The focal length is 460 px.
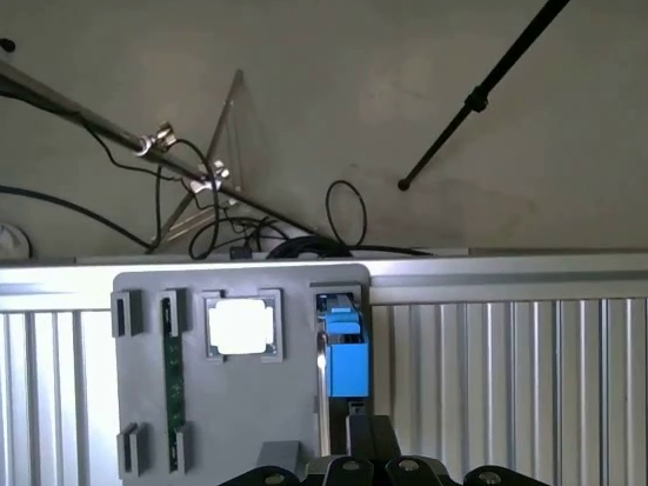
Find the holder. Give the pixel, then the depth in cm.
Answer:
(279,455), 35.1 cm

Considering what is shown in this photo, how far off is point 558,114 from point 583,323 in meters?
1.045

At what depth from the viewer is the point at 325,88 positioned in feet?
4.062

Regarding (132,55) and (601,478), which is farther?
(132,55)

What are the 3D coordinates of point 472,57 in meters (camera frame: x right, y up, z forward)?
(0.400, 0.501, 1.246)

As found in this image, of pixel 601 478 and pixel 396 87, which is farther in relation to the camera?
pixel 396 87

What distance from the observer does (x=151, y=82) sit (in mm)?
1239

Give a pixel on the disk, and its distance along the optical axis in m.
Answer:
(346, 351), 0.222 m

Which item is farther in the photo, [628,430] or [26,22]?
[26,22]

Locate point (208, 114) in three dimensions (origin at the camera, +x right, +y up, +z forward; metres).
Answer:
(-0.303, 0.337, 1.234)

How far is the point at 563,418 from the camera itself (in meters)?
0.379

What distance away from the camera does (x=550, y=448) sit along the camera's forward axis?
378 mm

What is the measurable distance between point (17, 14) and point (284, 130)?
0.771 metres

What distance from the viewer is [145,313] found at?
37.3 centimetres

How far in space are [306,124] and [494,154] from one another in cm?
51.2

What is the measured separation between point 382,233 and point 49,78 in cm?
97.2

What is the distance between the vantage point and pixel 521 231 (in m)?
1.238

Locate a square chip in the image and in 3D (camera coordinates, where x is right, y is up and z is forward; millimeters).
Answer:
(240, 326), at (-65, -65, 362)

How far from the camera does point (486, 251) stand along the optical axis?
1.223m

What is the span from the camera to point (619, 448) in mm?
377

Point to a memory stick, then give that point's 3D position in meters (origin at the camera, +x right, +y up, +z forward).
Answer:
(172, 377), at (-0.118, -0.104, 0.358)
